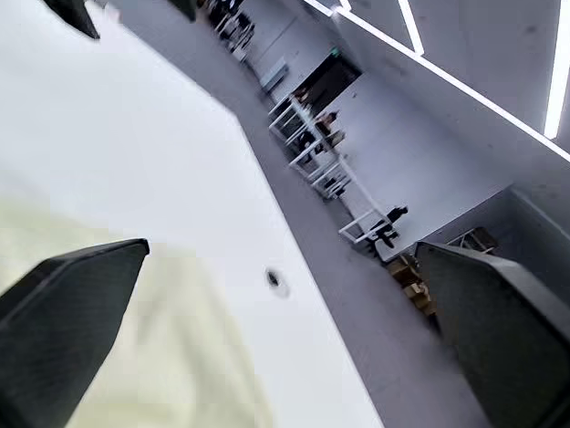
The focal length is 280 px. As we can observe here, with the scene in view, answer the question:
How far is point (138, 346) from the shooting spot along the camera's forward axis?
8.66 inches

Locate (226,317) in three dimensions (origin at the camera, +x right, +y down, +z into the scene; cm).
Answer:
(-6.8, 12.1, 31.7)

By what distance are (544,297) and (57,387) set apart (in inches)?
3.88

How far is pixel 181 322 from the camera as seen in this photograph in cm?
26.5

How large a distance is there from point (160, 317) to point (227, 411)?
0.345ft

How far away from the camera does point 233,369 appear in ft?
0.909

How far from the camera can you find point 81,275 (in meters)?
0.063

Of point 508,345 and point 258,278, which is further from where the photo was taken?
point 258,278

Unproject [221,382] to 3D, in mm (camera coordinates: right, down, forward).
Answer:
(-61, 161, 256)

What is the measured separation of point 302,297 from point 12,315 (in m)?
0.473

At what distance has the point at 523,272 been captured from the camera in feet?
0.199

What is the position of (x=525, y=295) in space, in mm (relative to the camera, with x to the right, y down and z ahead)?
(48, 16, 54)

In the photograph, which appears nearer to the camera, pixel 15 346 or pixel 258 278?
pixel 15 346

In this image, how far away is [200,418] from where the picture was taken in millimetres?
219

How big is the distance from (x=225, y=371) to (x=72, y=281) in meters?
0.252

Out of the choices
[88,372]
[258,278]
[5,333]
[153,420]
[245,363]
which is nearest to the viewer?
[5,333]

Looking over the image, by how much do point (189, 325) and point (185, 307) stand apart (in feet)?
0.065

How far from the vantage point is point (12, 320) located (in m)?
0.043

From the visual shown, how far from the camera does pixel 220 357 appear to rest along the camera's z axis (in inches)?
10.77

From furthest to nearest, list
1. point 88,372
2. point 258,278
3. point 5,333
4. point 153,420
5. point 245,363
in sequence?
point 258,278 → point 245,363 → point 153,420 → point 88,372 → point 5,333

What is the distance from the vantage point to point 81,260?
0.208 ft

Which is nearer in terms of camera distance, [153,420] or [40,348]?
[40,348]

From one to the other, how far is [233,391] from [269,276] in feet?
0.681
